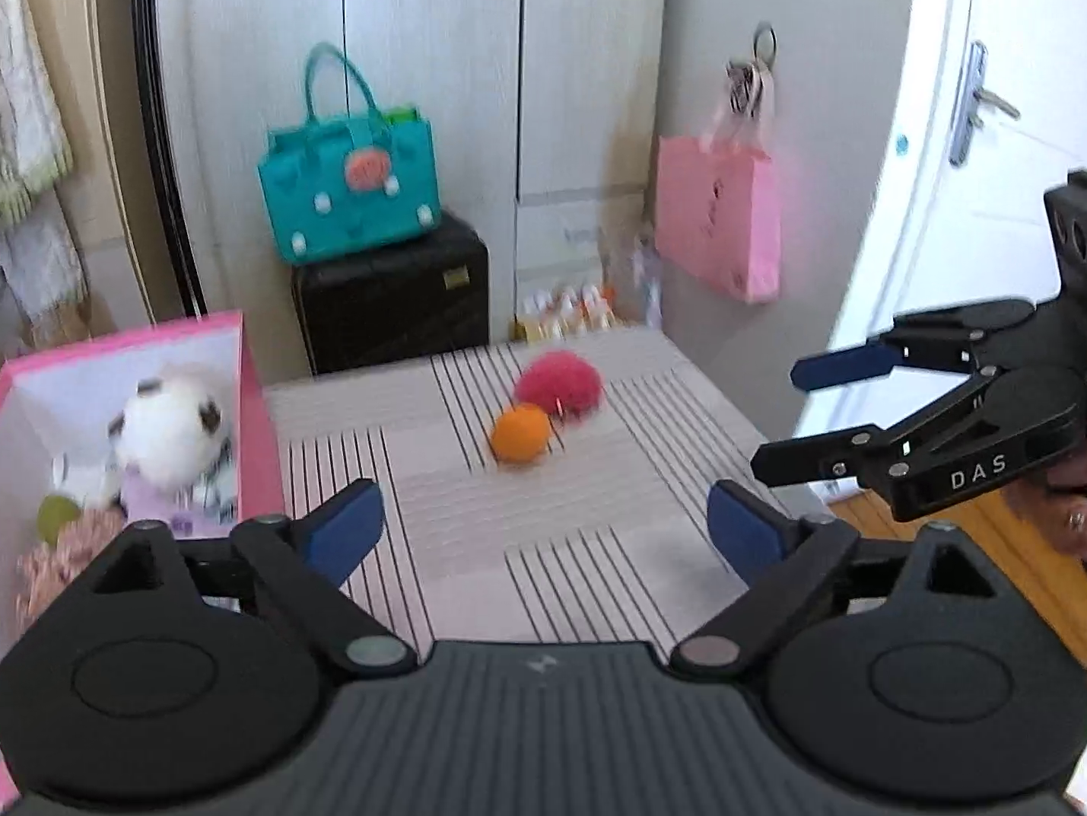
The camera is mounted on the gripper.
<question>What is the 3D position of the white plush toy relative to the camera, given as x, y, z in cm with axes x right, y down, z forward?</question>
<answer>(-22.3, 4.4, 29.0)</answer>
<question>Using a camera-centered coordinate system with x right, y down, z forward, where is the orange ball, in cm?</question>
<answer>(-1.3, 5.5, 38.6)</answer>
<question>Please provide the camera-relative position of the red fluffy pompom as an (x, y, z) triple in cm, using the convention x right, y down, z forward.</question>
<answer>(1.5, 1.8, 43.2)</answer>
